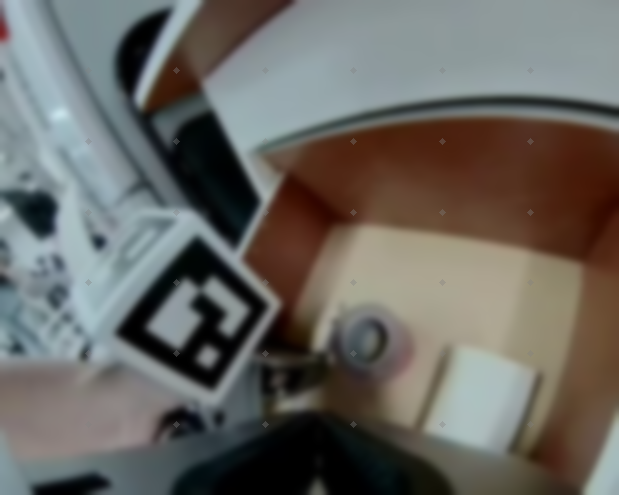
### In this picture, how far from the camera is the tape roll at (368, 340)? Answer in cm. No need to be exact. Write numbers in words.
eighteen centimetres

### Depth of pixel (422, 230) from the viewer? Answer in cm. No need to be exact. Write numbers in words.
twenty-three centimetres

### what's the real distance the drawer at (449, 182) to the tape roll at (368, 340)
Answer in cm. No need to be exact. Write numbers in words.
fourteen centimetres

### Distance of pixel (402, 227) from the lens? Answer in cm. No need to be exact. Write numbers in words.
twenty-four centimetres

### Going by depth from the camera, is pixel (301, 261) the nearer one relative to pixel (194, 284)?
no

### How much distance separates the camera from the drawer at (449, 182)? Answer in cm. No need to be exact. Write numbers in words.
sixteen centimetres

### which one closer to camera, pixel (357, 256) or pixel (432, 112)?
pixel (432, 112)

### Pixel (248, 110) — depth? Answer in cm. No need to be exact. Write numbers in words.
nineteen centimetres

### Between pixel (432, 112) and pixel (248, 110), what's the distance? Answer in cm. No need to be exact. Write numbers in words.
fourteen centimetres

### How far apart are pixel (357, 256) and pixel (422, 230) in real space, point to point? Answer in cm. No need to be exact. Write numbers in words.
eight centimetres

